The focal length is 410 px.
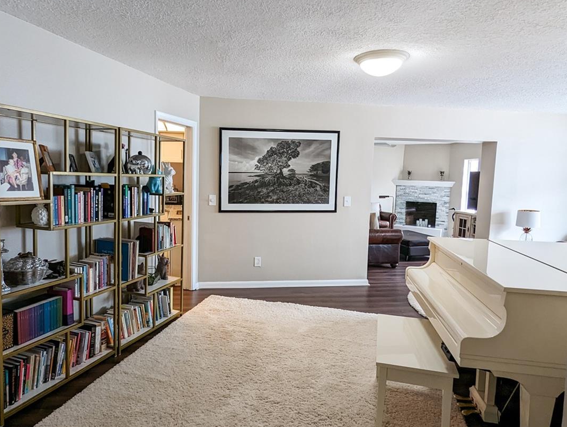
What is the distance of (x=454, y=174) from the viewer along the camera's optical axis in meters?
9.98

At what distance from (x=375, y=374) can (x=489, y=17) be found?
2.38 m

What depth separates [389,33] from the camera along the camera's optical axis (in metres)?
2.67

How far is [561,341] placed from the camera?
194 centimetres

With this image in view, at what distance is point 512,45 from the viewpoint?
114 inches

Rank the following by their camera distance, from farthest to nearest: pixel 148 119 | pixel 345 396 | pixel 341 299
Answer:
pixel 341 299
pixel 148 119
pixel 345 396

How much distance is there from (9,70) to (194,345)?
2362mm

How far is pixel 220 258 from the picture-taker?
5061 mm

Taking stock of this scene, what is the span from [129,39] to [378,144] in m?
7.88

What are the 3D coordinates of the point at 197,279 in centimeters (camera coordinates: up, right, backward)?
(-83, -108, -498)

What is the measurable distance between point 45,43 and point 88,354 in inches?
86.2

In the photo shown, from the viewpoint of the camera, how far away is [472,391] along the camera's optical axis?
282 centimetres

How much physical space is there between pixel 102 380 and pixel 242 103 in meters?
3.45

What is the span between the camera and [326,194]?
5.28 m

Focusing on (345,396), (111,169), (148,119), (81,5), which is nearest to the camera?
(81,5)

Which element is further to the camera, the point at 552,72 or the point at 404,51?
the point at 552,72

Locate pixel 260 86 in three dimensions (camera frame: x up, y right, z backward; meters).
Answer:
(1.31, -0.25, -4.23)

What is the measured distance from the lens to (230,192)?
499 centimetres

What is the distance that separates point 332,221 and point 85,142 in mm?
3215

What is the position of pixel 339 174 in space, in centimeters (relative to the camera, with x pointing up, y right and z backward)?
(50, 69, -529)

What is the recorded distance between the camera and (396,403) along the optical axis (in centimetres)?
264

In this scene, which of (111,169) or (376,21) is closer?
(376,21)
